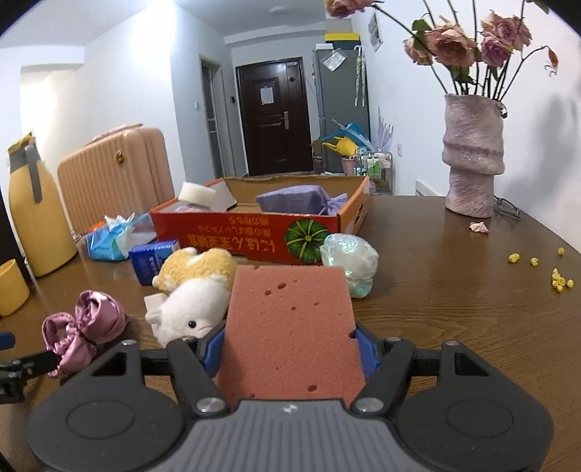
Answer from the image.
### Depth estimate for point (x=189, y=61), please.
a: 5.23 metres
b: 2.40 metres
b

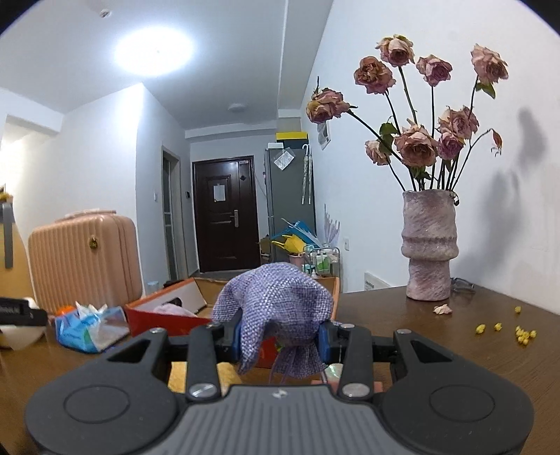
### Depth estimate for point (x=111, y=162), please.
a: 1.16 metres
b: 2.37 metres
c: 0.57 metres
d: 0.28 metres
b

